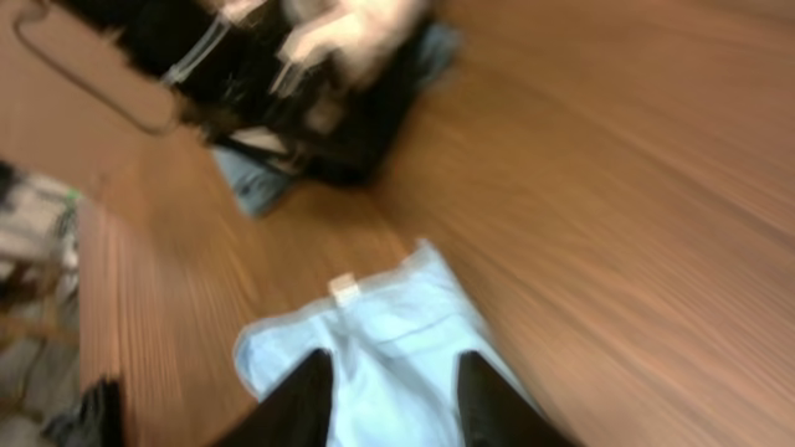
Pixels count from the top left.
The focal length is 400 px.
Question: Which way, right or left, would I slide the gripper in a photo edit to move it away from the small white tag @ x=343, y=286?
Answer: Right

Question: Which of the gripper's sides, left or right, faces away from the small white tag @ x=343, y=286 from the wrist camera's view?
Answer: Right

